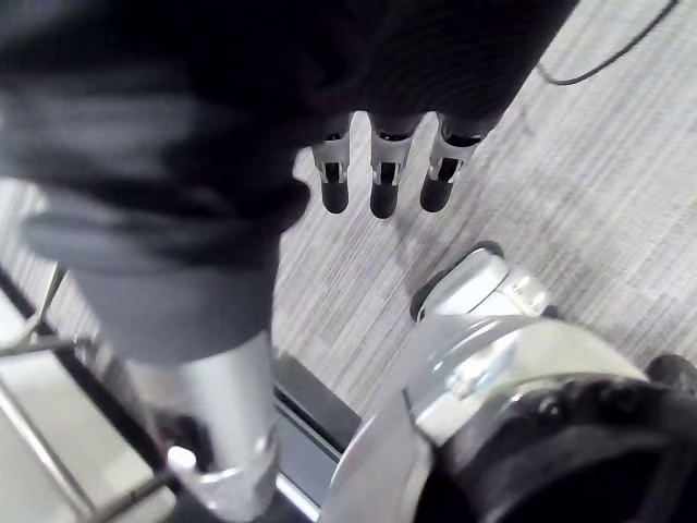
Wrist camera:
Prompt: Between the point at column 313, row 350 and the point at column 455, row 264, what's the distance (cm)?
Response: 32.7

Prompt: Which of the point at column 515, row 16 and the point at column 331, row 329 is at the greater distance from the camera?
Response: point at column 331, row 329

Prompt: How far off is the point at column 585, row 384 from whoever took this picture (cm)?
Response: 10.2

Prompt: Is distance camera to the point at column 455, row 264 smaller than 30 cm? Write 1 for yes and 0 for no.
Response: 0

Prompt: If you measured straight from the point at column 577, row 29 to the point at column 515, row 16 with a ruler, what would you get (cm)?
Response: 68.8

